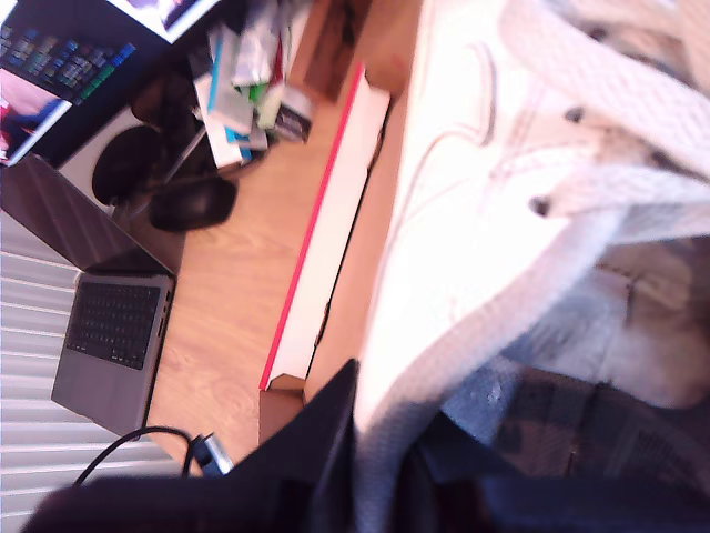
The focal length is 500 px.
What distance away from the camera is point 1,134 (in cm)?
66.6

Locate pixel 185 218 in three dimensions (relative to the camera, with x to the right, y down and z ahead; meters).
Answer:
(-0.238, -0.065, 0.684)

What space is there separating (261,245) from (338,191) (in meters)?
0.168

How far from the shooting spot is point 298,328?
1.607ft

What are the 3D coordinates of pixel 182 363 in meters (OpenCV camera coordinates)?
(-0.233, 0.127, 0.659)

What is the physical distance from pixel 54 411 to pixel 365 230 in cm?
76.3

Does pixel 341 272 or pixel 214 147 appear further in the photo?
pixel 214 147

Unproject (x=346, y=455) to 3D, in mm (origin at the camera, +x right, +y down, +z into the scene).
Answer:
(-3, 37, 99)

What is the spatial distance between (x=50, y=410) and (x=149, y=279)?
36.8 centimetres

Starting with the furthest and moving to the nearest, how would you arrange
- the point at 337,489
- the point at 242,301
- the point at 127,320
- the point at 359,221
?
the point at 127,320
the point at 242,301
the point at 359,221
the point at 337,489

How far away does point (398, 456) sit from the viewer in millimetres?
91

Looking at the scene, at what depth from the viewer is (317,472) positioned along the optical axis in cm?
7.9

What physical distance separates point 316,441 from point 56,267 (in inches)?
37.80

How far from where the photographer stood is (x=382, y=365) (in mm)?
84

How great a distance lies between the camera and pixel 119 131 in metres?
0.858

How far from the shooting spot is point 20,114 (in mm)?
636

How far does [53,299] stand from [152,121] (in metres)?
0.365

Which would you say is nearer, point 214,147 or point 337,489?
point 337,489

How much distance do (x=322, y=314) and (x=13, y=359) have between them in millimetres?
673

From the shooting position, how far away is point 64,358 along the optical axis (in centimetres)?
88.4

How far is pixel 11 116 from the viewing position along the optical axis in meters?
0.633

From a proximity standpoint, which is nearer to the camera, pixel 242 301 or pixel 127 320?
pixel 242 301

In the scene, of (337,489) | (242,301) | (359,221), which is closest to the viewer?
(337,489)
